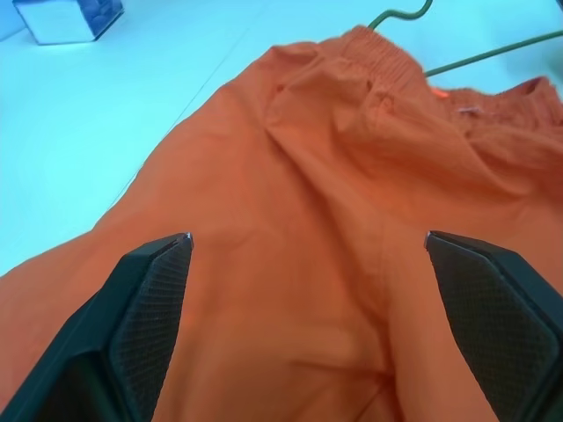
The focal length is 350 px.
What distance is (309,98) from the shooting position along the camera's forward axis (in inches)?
10.31

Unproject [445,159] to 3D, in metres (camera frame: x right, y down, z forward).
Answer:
(0.101, -0.033, 0.216)

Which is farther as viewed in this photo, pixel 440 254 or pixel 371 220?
pixel 371 220

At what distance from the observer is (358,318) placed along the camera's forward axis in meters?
0.17

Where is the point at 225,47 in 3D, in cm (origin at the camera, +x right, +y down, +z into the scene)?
(-7.5, -21.6, 44.9)

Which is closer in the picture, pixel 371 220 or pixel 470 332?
pixel 470 332

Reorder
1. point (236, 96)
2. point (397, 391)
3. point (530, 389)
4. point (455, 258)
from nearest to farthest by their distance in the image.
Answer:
point (530, 389), point (455, 258), point (397, 391), point (236, 96)

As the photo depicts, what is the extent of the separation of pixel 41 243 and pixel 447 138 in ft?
0.93

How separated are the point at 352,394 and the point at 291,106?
19.7cm

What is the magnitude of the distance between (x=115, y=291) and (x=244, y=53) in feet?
1.39

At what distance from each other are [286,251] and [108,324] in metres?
0.14

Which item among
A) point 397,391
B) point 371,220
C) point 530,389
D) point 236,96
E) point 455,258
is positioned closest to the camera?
point 530,389

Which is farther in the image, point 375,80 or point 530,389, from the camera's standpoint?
point 375,80

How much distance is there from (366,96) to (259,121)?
3.20 inches

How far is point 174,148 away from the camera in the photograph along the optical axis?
0.26m

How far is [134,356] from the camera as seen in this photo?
2.54 inches

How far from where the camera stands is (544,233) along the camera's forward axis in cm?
19.3

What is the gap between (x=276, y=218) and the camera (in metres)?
0.21

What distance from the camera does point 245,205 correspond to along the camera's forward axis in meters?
0.22

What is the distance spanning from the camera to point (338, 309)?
0.17 meters

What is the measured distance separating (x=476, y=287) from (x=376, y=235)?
11.4 centimetres

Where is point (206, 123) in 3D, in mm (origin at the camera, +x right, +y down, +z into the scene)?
(-61, -71, 274)

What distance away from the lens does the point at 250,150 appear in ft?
0.84
